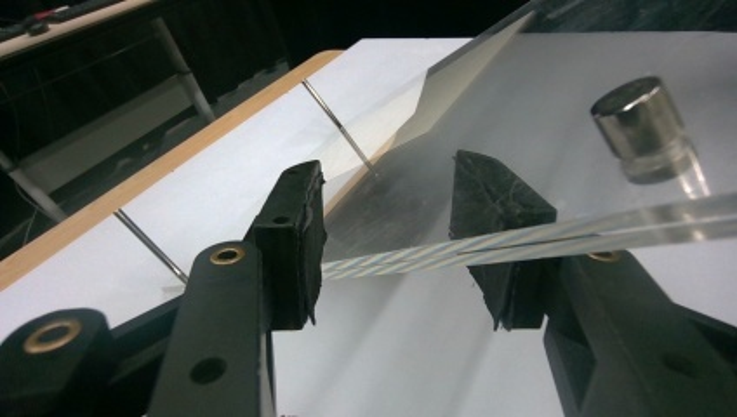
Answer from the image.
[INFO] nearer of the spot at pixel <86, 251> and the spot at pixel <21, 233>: The spot at pixel <86, 251>.
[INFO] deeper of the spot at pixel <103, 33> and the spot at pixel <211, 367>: The spot at pixel <103, 33>.
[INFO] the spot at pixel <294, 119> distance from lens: 0.473 meters.
